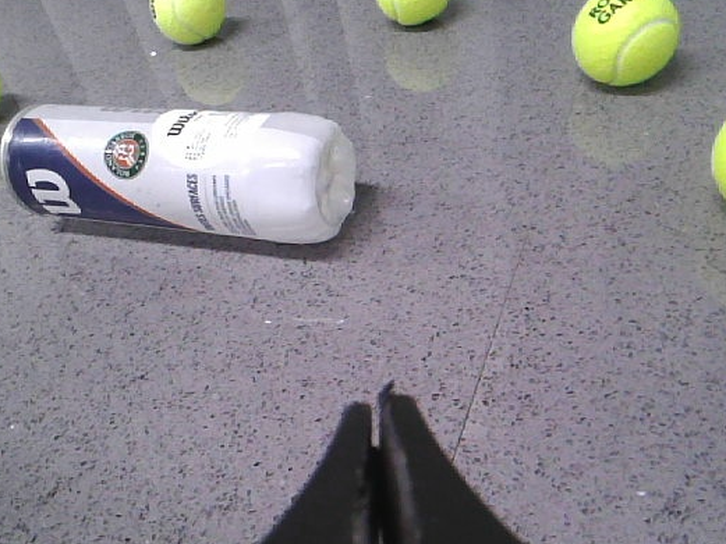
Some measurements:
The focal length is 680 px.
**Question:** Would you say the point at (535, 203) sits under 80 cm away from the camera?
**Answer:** Yes.

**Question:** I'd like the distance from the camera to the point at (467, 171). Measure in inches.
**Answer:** 17 in.

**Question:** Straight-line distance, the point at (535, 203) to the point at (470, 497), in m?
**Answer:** ~0.33 m

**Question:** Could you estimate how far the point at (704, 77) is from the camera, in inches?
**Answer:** About 18 in.

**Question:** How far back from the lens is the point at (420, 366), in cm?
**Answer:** That's 32 cm.

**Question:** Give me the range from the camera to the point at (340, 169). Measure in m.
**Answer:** It's about 0.38 m away.

